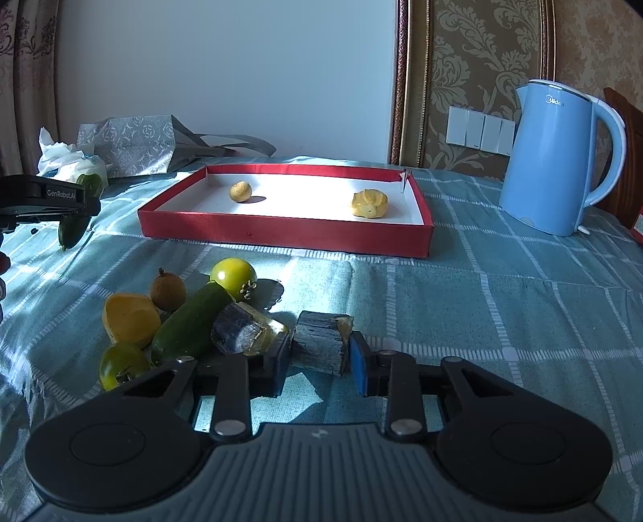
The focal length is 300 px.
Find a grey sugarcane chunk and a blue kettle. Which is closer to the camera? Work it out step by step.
Grey sugarcane chunk: pixel (322, 335), depth ~ 13.7 cm
Blue kettle: pixel (559, 161), depth ~ 31.2 cm
Depths: 13.7 < 31.2
Closer to the camera: grey sugarcane chunk
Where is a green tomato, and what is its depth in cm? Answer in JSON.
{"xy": [233, 273], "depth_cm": 20.8}
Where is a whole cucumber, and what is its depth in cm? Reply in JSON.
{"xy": [189, 325], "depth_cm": 16.4}
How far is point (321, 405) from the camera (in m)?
0.15
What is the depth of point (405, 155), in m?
0.63
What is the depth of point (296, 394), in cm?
15.8
